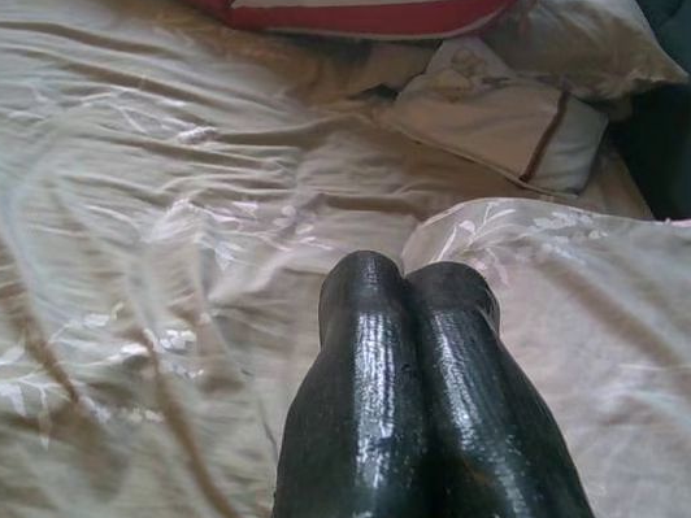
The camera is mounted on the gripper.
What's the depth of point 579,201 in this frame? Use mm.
679 mm
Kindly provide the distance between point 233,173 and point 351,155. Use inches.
6.0 in
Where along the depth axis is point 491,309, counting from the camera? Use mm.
83 mm
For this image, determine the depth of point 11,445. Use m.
0.341 m
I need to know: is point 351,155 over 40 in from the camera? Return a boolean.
False
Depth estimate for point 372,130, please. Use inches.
27.4 in
